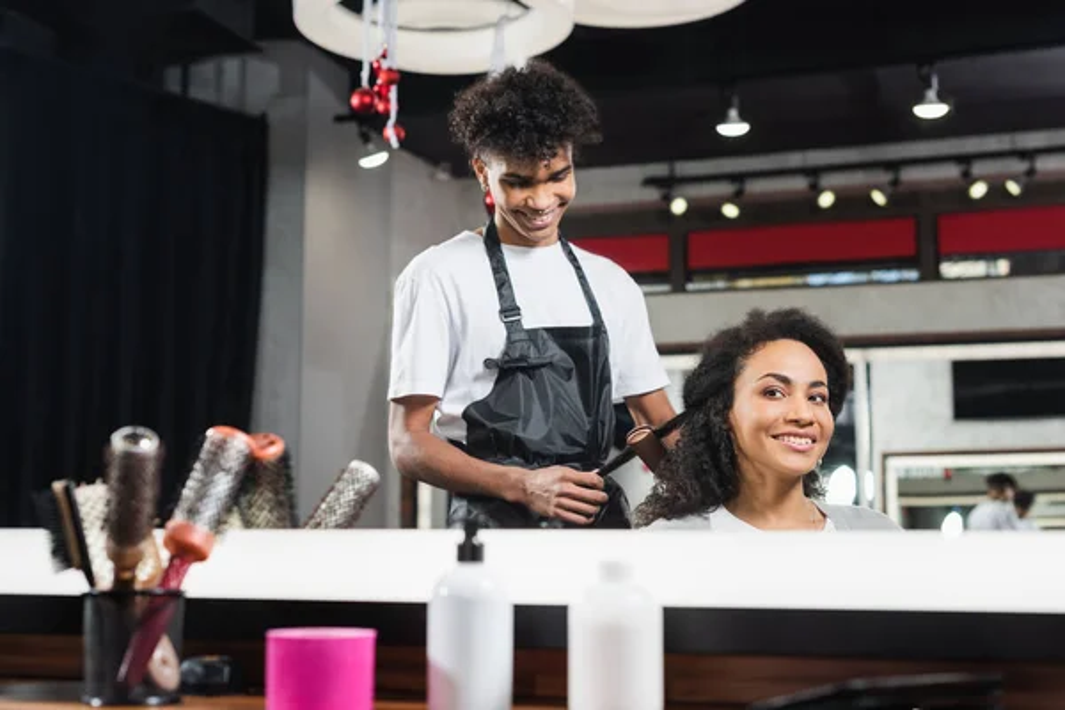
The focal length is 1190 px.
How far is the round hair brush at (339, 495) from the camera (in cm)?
188.1
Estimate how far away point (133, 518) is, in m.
1.366
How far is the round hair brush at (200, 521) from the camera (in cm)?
142.8
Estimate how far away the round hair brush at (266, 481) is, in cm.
180.4
